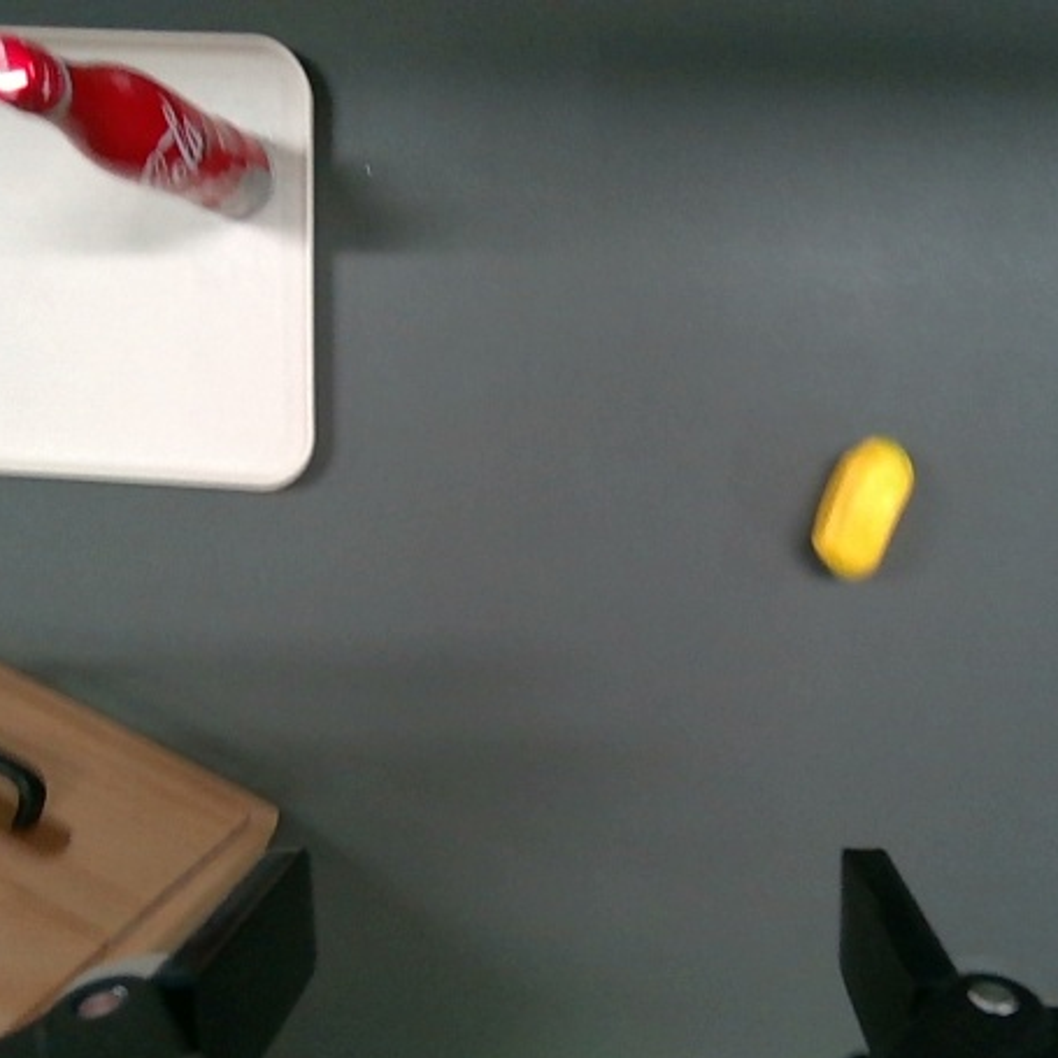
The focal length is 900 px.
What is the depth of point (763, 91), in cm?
52.3
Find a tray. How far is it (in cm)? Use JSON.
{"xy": [70, 324], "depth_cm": 56.1}
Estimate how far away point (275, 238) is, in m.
0.55
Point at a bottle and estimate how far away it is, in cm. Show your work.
Pixel: (124, 117)
Opposite edges: (101, 166), (145, 76)
Size in the image = √((145 − 101)² + (166 − 76)²) = 100 px
Real size ≈ 4.8 cm
Depth = focal length × real size ÷ size in the image = 900 × 4.8 ÷ 100 = 43.2 cm
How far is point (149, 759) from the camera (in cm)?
58.7
